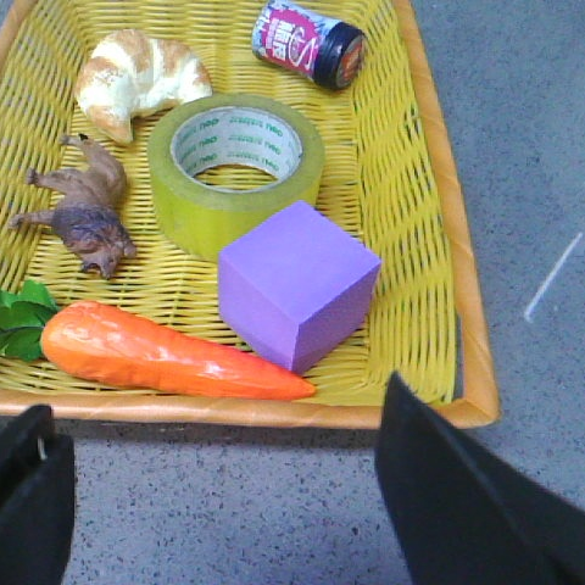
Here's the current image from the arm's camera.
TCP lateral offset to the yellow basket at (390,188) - right by 4.3 inches
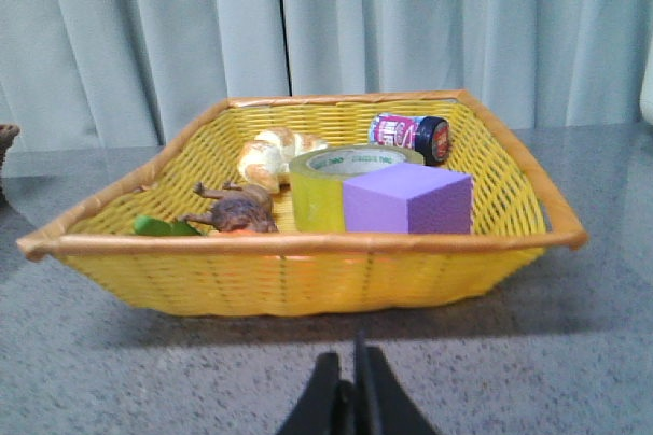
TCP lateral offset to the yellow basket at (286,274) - left by 1.3 inches
